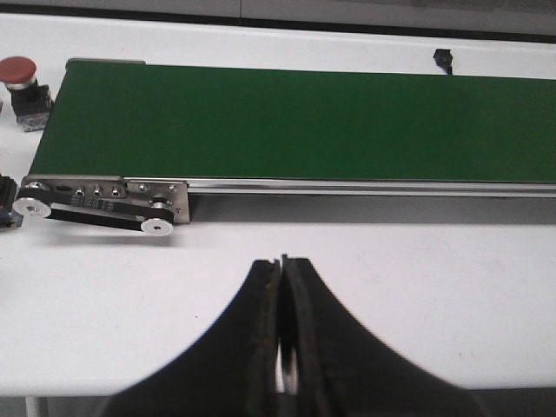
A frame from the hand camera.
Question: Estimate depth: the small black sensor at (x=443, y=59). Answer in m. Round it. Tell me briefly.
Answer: The camera is separated from the small black sensor at (x=443, y=59) by 0.60 m.

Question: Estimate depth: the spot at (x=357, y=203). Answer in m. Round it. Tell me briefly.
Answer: The camera is separated from the spot at (x=357, y=203) by 0.45 m.

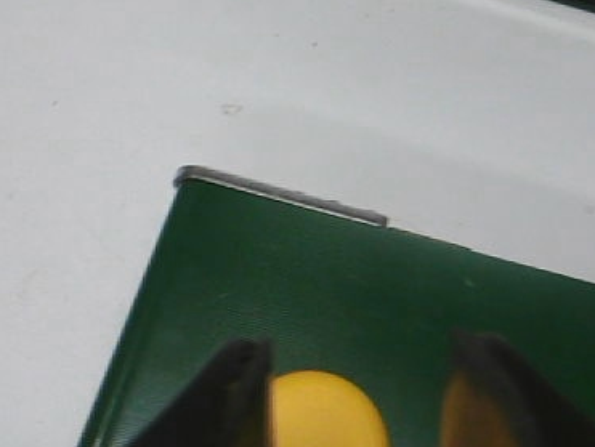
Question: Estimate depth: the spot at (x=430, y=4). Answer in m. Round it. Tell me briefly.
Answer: The camera is separated from the spot at (x=430, y=4) by 0.40 m.

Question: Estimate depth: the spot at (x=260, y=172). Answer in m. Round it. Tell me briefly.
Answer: The camera is separated from the spot at (x=260, y=172) by 0.36 m.

